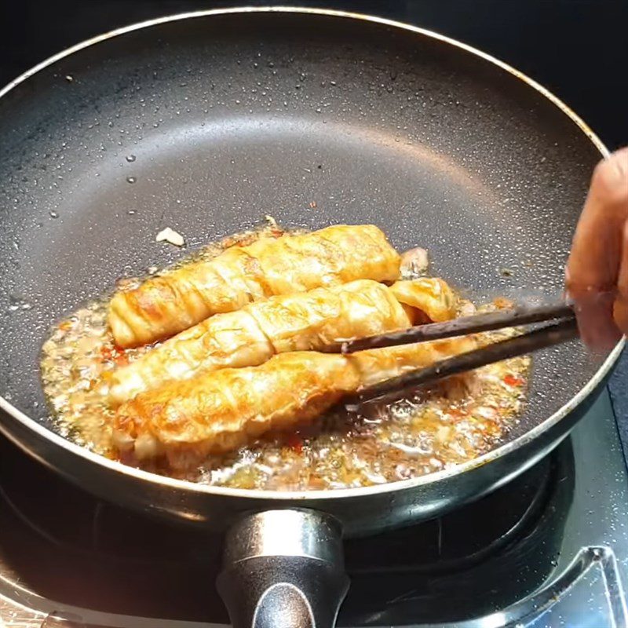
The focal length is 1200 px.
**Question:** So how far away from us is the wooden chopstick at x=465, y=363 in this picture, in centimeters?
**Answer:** 49.0

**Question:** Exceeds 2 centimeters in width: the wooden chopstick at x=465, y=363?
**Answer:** No

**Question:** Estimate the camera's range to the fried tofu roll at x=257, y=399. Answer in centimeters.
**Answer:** 47.4

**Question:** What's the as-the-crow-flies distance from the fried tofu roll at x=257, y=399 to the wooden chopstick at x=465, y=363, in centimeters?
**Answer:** 8.7

